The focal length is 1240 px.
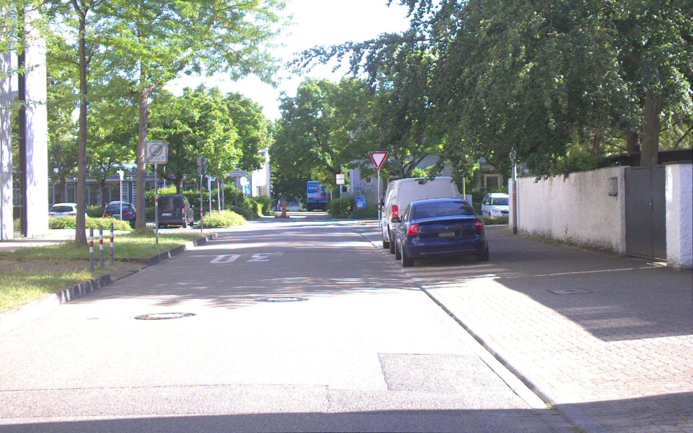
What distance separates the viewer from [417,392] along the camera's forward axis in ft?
32.2

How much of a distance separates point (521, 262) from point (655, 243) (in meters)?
2.91

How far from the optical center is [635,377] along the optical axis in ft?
33.6

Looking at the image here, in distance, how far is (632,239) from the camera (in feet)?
82.5

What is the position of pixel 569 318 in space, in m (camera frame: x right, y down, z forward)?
(2.70, 1.27, 14.85)

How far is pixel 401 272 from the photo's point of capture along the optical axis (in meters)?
24.8

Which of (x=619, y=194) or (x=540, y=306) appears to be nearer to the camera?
(x=540, y=306)

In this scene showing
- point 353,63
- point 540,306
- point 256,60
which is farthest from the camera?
point 256,60

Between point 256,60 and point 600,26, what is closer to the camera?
point 600,26

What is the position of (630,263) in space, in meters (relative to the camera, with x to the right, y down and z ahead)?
(5.46, 0.98, 23.60)

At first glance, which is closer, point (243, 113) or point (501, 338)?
point (501, 338)

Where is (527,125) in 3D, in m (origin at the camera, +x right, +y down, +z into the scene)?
(4.08, -1.91, 27.48)

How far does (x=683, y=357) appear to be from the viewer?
11235mm

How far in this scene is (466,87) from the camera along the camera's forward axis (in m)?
24.0

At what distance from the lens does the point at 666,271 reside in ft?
70.0

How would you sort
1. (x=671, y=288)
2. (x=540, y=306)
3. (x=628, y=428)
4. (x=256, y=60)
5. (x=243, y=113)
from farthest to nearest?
(x=243, y=113)
(x=256, y=60)
(x=671, y=288)
(x=540, y=306)
(x=628, y=428)

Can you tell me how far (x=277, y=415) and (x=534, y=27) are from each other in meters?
14.0

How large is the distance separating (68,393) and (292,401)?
1893mm

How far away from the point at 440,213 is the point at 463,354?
547 inches

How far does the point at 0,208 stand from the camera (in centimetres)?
4067

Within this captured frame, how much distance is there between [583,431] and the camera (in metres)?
8.28

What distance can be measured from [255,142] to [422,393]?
69.1m

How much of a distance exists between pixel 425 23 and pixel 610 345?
1344cm
